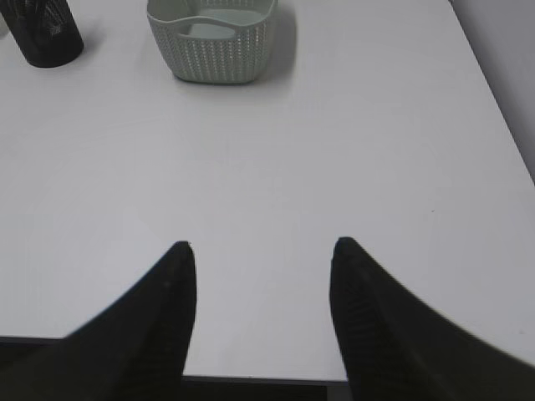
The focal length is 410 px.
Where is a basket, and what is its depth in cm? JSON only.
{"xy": [212, 41], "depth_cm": 46.4}
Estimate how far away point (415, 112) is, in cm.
48.6
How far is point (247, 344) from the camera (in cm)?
32.3
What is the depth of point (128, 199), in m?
0.412
